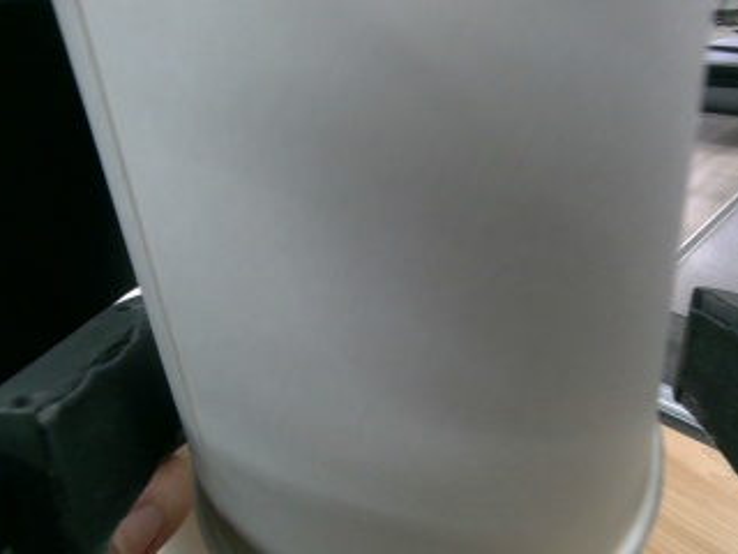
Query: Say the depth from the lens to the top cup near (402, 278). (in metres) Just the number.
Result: 0.048
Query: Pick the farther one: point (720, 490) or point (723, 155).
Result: point (723, 155)
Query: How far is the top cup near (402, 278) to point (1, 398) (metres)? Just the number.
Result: 0.046
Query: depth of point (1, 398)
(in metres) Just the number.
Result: 0.056
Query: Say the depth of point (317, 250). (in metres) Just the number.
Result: 0.049
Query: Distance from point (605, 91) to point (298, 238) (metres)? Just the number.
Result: 0.031
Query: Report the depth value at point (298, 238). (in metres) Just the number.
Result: 0.048
